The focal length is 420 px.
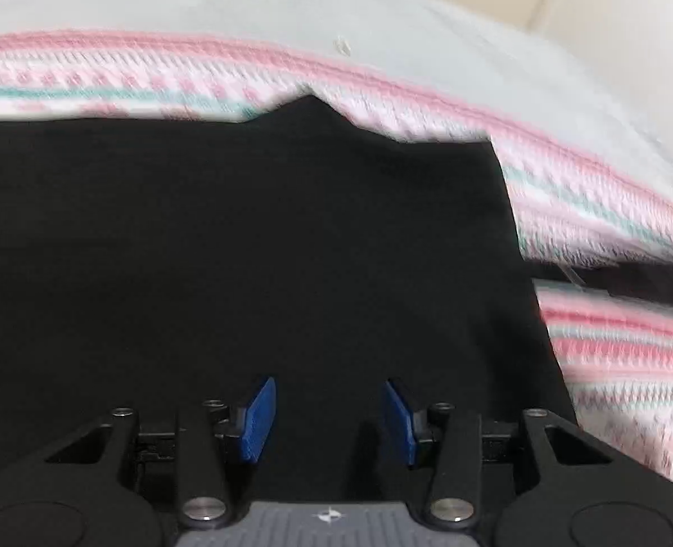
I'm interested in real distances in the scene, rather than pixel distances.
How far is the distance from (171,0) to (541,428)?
0.68 meters

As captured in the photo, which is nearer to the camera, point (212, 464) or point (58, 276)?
point (212, 464)

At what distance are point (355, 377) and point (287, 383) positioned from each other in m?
0.03

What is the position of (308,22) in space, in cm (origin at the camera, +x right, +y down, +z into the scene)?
(-4.0, -37.3, 53.8)

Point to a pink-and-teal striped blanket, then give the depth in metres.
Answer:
(622, 332), 0.285 metres

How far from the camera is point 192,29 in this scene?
0.43 m

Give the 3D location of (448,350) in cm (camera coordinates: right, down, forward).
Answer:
(5.6, 3.8, 20.0)

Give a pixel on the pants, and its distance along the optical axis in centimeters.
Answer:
(205, 265), 19.7 centimeters

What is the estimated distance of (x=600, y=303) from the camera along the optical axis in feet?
0.98

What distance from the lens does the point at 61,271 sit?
0.17 meters

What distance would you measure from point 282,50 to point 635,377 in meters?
0.48

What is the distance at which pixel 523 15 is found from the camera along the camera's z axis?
6.666 feet

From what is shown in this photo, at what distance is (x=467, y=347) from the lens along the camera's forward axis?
0.20 metres

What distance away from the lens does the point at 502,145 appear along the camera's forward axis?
42.9 centimetres

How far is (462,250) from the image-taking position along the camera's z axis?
10.23 inches

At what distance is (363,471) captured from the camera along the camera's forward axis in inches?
5.75

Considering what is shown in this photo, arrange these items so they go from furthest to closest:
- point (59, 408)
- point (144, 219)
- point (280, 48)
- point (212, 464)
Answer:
point (280, 48) → point (144, 219) → point (59, 408) → point (212, 464)

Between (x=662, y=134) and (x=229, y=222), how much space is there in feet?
6.18

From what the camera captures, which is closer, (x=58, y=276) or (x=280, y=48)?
(x=58, y=276)
